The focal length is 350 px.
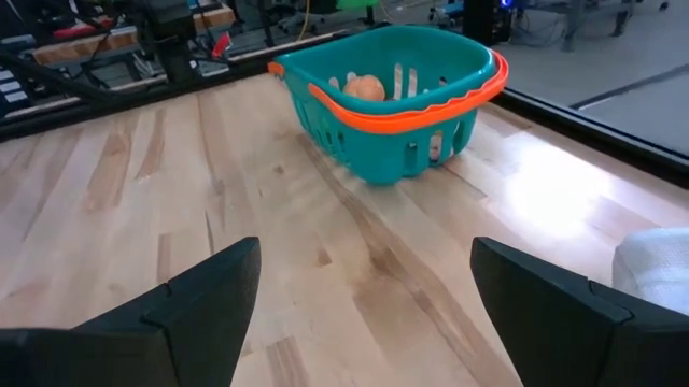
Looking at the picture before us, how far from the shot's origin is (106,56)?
4.734 feet

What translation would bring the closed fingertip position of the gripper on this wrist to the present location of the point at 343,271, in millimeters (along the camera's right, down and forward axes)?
(-10, 40, 147)

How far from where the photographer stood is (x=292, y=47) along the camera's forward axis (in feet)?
2.435

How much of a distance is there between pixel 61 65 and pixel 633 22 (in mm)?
4366

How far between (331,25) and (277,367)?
16.813ft

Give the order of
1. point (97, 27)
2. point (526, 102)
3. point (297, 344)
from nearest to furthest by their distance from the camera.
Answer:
1. point (297, 344)
2. point (526, 102)
3. point (97, 27)

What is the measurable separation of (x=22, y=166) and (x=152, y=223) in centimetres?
32.0

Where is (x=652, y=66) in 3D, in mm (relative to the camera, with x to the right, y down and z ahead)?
(2191, -882, 2452)

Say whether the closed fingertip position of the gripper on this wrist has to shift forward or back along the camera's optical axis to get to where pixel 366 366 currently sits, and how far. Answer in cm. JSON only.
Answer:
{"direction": "forward", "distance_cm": 8.8}

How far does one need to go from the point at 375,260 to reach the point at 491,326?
0.089 meters

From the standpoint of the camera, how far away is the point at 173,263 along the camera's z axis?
28.8 centimetres

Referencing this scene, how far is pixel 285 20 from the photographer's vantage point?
4.781 m

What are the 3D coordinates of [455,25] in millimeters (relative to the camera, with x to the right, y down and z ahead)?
(1241, -1817, 3820)

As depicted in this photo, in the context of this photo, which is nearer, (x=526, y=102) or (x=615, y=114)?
(x=526, y=102)

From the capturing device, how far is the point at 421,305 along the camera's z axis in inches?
8.81

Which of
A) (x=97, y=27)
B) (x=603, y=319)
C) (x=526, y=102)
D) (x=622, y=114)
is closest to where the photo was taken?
(x=603, y=319)

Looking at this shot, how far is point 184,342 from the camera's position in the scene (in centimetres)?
6.5

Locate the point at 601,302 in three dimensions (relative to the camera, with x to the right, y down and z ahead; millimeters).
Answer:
(51, 22, 68)

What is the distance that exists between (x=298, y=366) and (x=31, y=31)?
2.065 metres

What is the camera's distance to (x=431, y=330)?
0.686 feet

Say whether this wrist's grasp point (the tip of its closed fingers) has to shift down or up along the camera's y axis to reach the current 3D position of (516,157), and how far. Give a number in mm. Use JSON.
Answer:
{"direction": "up", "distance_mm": 51}

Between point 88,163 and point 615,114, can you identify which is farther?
point 615,114

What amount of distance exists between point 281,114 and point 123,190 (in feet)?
0.740

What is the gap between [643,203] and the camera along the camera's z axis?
27.0 cm

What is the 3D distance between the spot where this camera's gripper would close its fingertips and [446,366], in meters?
0.122

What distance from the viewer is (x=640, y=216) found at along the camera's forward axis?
0.260 m

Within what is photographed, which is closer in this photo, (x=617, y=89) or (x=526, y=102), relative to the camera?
(x=526, y=102)
